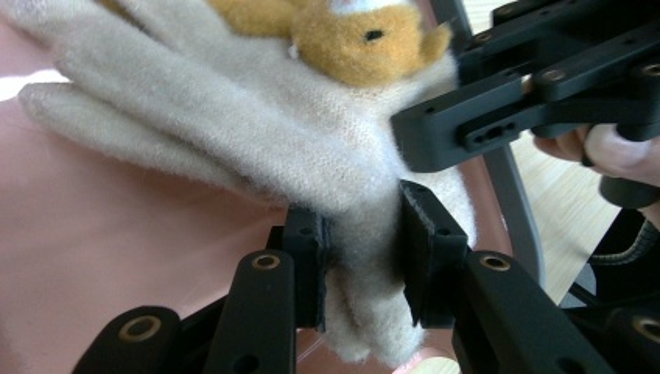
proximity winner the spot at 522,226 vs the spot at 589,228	spot at 522,226
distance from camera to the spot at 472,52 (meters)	0.127
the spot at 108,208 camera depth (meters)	0.140
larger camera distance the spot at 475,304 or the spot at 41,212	spot at 41,212
